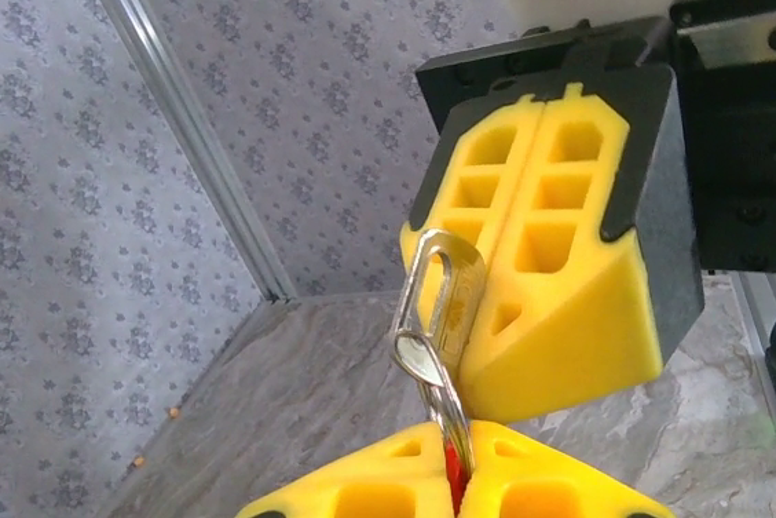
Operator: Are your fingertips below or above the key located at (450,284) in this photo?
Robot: below
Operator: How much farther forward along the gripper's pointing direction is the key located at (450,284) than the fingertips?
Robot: ~0.018 m
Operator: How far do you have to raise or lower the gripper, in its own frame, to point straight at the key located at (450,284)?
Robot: 0.024 m up
